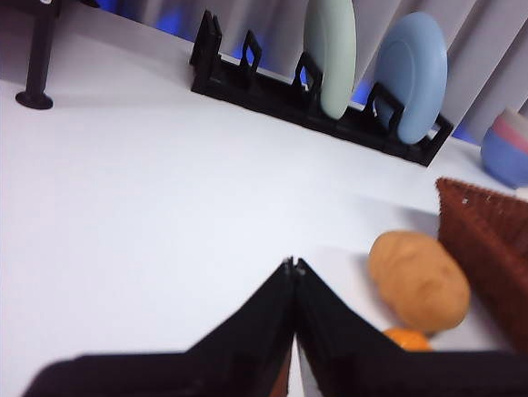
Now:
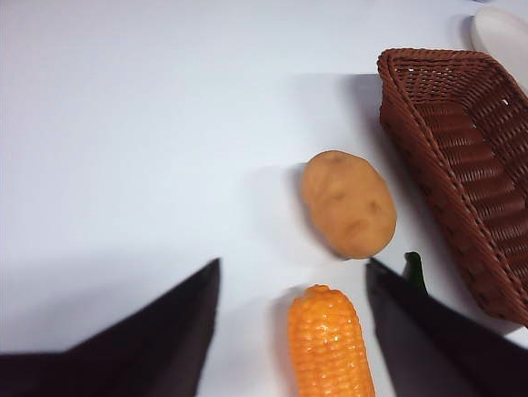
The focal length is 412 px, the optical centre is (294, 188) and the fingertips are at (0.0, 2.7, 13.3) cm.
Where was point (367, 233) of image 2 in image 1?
[441, 293]
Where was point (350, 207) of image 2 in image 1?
[423, 264]
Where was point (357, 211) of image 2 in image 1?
[430, 270]
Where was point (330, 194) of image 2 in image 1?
[401, 255]
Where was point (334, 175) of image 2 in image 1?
[405, 239]
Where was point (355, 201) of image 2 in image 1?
[427, 261]
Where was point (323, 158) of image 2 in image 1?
[392, 232]
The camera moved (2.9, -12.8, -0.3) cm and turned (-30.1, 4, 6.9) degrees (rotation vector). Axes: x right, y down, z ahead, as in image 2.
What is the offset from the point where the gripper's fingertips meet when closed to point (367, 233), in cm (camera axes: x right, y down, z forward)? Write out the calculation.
In image 1: (441, 293)
Lens distortion: small
Without the rotation = (441, 293) rotated by (30.1, -4, -6.9) degrees = (409, 55)
Shift in y = 55 - 233 = -178 px
Pixels from centre = 55 - 188 = -133 px
Depth = (focal length * move down - pixels from centre * move ahead) / shift = (412 * (-12.8) - (-133) * (-0.3)) / (-178) = (-5273.6 - 39.9) / (-178) = -5313.5 / (-178) = 29.9 cm
Right of the camera = (x - centre x) * depth / focal length = (367 - 294) * 29.9 / 412 = 5.3 cm
Down from the camera = (y - centre y) * depth / focal length = (233 - 188) * 29.9 / 412 = 3.3 cm
From the fingertips = (right, down, depth) - fingertips = (5.3, 3.3, 29.9) - (0.0, 2.7, 13.3) = (5.3, 0.6, 16.6) cm
If I closed now, would that point be between the fingertips? no
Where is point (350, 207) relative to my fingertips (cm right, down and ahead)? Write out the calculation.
In image 1: (423, 264)
Lens distortion: small
Without the rotation = (423, 264) rotated by (30.1, -4, -6.9) degrees = (392, 27)
Shift in y = 27 - 207 = -180 px
Pixels from centre = 27 - 188 = -161 px
Depth = (focal length * move down - pixels from centre * move ahead) / shift = (412 * (-12.8) - (-161) * (-0.3)) / (-180) = (-5273.6 - 48.3) / (-180) = -5321.9 / (-180) = 29.6 cm
Right of the camera = (x - centre x) * depth / focal length = (350 - 294) * 29.6 / 412 = 4.0 cm
Down from the camera = (y - centre y) * depth / focal length = (207 - 188) * 29.6 / 412 = 1.4 cm
From the fingertips = (right, down, depth) - fingertips = (4.0, 1.4, 29.6) - (0.0, 2.7, 13.3) = (4.0, -1.3, 16.3) cm
If I closed now, would that point be between the fingertips? no
